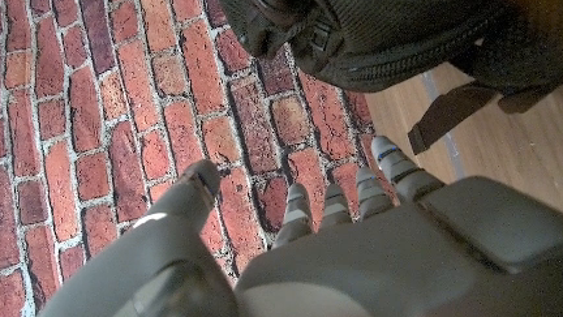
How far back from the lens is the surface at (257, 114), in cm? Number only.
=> 55.7
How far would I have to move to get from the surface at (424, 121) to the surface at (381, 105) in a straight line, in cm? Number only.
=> 16.7
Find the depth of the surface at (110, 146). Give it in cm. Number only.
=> 60.9
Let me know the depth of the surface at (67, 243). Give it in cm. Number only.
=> 58.4
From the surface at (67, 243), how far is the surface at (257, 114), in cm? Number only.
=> 44.2
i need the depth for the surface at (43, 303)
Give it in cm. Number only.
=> 57.8
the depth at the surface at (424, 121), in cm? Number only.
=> 27.6
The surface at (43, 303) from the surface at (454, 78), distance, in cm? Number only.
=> 76.1
